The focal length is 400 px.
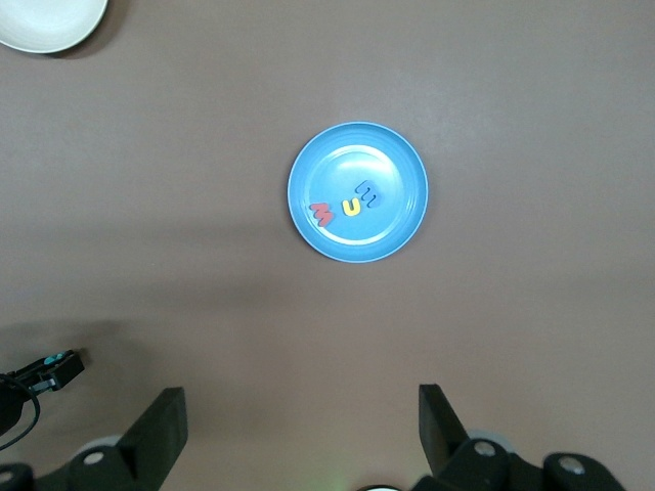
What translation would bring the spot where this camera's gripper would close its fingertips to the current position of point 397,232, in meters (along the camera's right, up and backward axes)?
(0.110, 0.081, -0.416)

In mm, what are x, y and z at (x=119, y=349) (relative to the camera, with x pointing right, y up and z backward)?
(-333, -162, -622)

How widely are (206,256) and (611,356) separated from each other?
66.5cm

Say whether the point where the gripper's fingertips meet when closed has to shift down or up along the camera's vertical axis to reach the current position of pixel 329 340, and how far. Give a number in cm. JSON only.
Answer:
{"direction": "down", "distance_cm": 8.7}

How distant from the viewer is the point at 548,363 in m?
0.637

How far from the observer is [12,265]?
0.593 meters

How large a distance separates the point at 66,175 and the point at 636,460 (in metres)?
1.028

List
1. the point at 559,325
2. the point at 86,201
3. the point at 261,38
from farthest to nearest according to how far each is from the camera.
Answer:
the point at 559,325 → the point at 86,201 → the point at 261,38

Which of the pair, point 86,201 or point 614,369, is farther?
point 614,369

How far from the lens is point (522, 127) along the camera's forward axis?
0.565m

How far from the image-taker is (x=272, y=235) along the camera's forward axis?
0.590 m

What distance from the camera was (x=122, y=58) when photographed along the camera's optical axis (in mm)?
540

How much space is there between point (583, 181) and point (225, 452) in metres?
0.712

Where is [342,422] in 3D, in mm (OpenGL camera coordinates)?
(21, -291, -653)

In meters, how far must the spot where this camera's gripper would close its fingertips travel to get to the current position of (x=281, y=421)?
0.543

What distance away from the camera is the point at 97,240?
588 mm

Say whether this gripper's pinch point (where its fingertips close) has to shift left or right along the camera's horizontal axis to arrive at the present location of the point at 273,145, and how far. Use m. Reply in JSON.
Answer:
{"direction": "left", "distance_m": 0.069}

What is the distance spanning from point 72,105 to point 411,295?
0.563m

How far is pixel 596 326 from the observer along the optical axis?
0.626 m

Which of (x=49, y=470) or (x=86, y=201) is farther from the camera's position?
(x=49, y=470)

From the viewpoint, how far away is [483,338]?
627mm

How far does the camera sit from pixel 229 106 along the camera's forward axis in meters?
0.554

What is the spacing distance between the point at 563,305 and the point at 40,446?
88.4cm

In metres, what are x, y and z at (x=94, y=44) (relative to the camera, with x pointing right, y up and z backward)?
(-0.321, 0.278, -0.536)

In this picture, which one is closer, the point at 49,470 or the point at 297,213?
the point at 297,213

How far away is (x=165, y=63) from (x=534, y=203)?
0.566 meters

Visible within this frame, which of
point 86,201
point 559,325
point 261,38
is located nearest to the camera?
point 261,38
